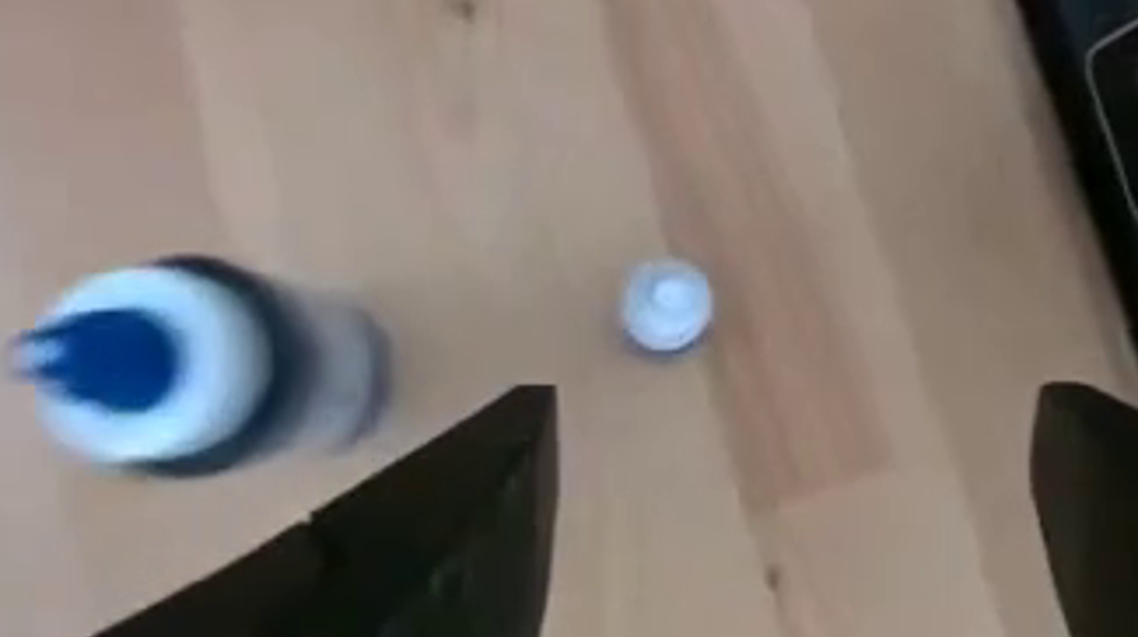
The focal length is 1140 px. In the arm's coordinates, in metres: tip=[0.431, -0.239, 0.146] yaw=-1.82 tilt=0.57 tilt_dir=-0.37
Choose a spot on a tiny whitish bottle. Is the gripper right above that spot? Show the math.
Tiny whitish bottle: pixel (660, 306)
Where the gripper would land: (662, 466)
Error right in the image ≈ -0.003 m
Error up in the image ≈ 0.029 m
Image right, in the arm's axes = (cos(yaw), sin(yaw)) = (cos(-1.82), sin(-1.82)) = (-0.247, -0.969)
Image up, in the arm's axes = (-sin(yaw), cos(yaw)) = (0.969, -0.247)
Move = error right × image right + error up × image up = -0.003 × (-0.247, -0.969) + 0.029 × (0.969, -0.247) = (0.029, -0.004) m
Target = tip + move = (0.431, -0.239) + (0.029, -0.004) = (0.460, -0.243) m
Distance to move = √(0.029² + (-0.004)²) = 0.029 m
Lined up (within 0.02 m)? 0.029 ≥ 0.02, so no
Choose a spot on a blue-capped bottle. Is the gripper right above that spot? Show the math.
Blue-capped bottle: pixel (187, 369)
Where the gripper would land: (662, 466)
Error right in the image ≈ -0.070 m
Error up in the image ≈ 0.011 m
Image right, in the arm's axes = (cos(yaw), sin(yaw)) = (cos(-1.82), sin(-1.82)) = (-0.247, -0.969)
Image up, in the arm's axes = (-sin(yaw), cos(yaw)) = (0.969, -0.247)
Move = error right × image right + error up × image up = -0.070 × (-0.247, -0.969) + 0.011 × (0.969, -0.247) = (0.028, 0.065) m
Target = tip + move = (0.431, -0.239) + (0.028, 0.065) = (0.459, -0.174) m
Distance to move = √(0.028² + 0.065²) = 0.071 m
Lined up (within 0.02 m)? 0.071 ≥ 0.02, so no
